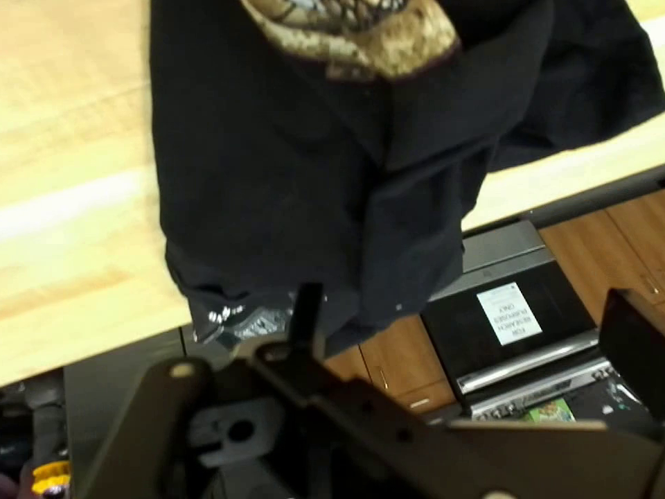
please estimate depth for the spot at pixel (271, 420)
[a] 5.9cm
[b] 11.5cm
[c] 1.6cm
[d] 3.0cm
[b]

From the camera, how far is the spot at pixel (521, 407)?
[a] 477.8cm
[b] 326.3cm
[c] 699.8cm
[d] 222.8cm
[d]

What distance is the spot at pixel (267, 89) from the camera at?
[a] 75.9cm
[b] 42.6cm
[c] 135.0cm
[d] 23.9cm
[d]

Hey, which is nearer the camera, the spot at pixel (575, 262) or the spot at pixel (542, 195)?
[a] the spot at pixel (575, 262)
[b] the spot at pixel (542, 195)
[b]

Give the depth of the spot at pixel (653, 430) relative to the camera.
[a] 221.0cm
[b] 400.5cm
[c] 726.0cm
[a]

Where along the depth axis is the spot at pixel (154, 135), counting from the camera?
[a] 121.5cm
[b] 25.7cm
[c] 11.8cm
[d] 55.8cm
[b]

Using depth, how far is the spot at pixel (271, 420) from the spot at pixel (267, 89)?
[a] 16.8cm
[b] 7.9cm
[a]

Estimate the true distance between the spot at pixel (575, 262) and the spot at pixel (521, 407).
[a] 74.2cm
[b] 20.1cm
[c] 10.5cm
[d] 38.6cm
[a]

